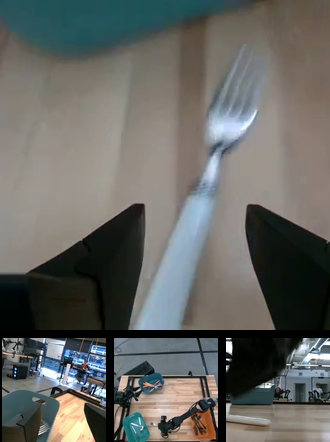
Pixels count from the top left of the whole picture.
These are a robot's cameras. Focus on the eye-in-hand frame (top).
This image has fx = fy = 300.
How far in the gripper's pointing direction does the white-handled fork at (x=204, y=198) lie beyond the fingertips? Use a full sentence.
Along the gripper's pointing direction, the white-handled fork at (x=204, y=198) lies ahead of the fingertips by 1.2 in.
